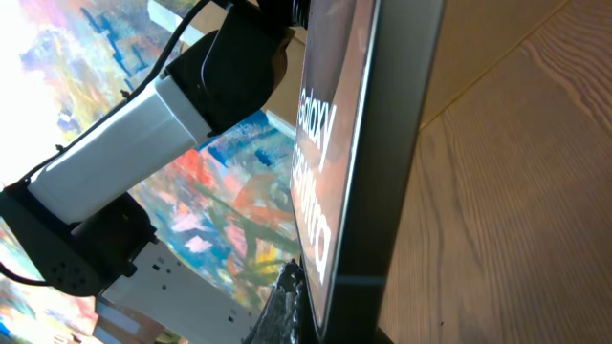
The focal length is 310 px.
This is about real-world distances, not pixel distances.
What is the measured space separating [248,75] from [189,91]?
0.045 meters

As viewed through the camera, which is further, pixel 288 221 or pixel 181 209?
pixel 181 209

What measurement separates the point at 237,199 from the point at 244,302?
2.349ft

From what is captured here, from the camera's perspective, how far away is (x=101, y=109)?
0.975 metres

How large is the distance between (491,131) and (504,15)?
242 mm

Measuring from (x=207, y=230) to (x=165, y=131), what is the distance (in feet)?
3.590

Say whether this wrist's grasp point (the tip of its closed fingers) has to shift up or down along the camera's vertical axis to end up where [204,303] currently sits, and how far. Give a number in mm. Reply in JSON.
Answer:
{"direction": "down", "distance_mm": 119}

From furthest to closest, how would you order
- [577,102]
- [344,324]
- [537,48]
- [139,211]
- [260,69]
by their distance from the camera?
[537,48], [577,102], [139,211], [260,69], [344,324]

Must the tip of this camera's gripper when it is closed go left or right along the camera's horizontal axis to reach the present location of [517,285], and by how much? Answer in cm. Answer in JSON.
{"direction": "right", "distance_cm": 23.0}

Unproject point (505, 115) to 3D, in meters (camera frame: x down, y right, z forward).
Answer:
(-0.091, 0.333, 0.507)

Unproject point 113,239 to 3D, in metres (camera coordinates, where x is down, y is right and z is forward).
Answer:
(0.072, -0.198, 0.321)

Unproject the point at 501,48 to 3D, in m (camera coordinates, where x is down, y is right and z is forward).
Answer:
(-0.242, 0.392, 0.608)

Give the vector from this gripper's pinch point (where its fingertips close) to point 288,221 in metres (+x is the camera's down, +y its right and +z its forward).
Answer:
(0.145, -0.052, 1.007)

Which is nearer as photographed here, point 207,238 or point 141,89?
point 141,89

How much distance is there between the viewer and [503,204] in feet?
1.336

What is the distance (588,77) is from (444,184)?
239 millimetres

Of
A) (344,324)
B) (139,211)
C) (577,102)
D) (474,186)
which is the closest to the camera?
(344,324)

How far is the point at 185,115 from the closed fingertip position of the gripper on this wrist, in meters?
0.183

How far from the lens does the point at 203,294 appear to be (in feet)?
1.183

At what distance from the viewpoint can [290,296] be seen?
72mm

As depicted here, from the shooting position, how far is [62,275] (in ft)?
0.955

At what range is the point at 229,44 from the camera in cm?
21.4

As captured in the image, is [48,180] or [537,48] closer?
[48,180]

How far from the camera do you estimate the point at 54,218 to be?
28.1 cm

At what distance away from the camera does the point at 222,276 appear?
4.753 feet

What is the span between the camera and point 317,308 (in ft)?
0.208
